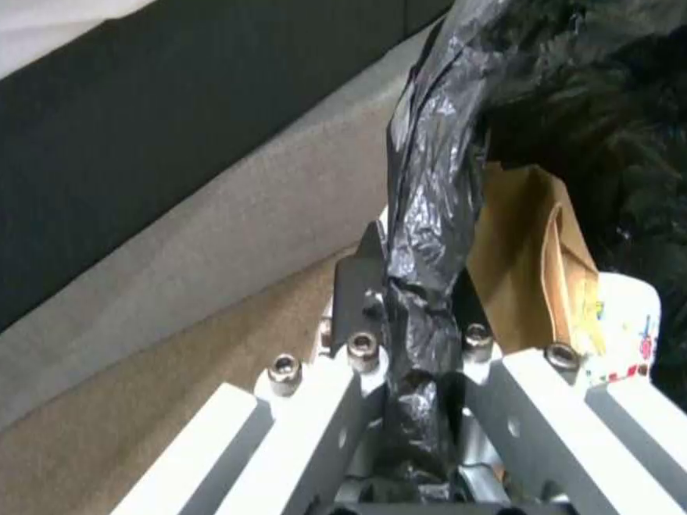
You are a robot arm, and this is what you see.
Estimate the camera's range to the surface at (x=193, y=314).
38.1 cm
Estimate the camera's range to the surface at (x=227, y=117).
29.3 cm
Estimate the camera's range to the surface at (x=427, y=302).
10.0 cm
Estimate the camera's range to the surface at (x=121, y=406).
36.8 cm
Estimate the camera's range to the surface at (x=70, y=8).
18.4 cm
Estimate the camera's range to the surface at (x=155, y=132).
26.0 cm
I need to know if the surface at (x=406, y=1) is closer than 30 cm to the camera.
no
